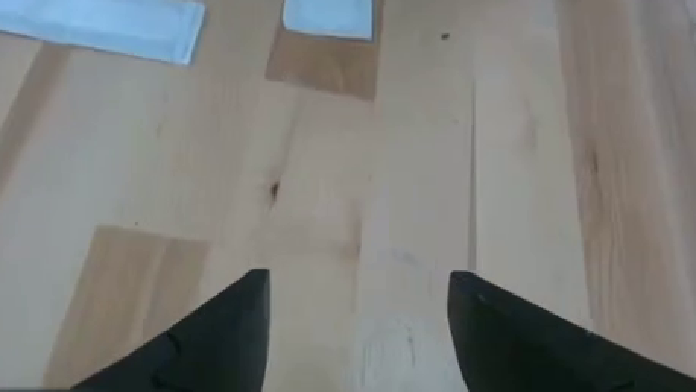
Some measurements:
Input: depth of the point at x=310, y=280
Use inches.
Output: It's 6.6 inches away.
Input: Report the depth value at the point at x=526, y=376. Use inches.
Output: Looks like 3.0 inches.
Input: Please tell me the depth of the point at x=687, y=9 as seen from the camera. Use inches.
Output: It's 10.9 inches away.
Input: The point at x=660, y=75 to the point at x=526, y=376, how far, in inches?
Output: That's roughly 9.0 inches.
